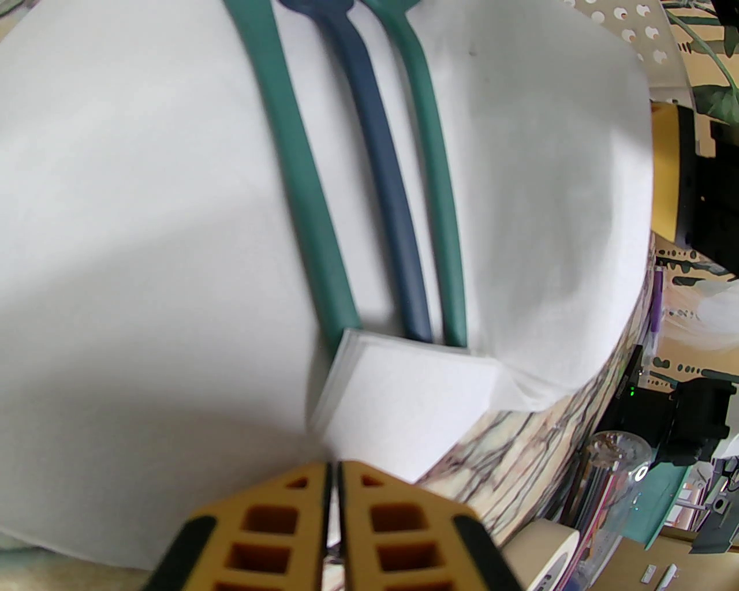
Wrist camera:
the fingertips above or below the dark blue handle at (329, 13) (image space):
below
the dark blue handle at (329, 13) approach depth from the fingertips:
0.04 metres
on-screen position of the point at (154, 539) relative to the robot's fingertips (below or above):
below
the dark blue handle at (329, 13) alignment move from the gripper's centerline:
right 0.01 metres, up 0.11 metres
